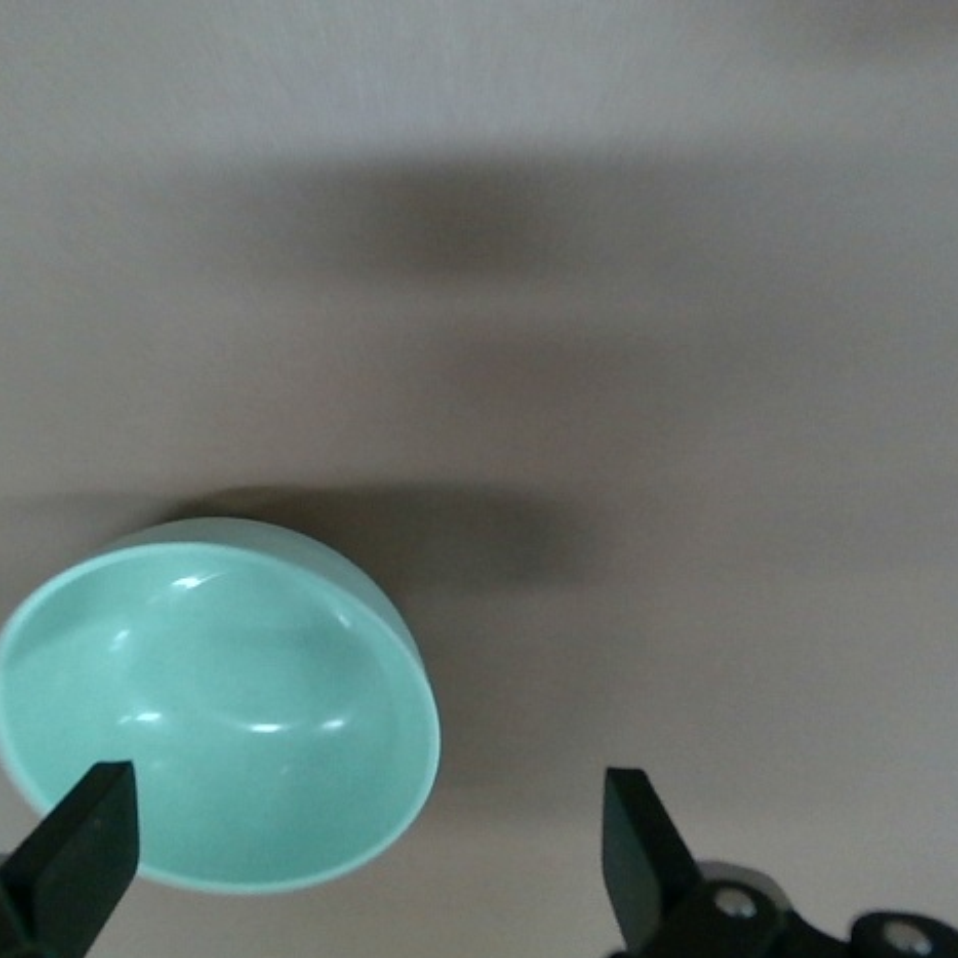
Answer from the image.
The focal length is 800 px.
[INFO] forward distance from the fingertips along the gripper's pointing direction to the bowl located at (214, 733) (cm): 11.8
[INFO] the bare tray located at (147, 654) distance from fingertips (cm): not in this picture
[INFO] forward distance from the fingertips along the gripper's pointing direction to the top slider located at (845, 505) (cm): not in frame
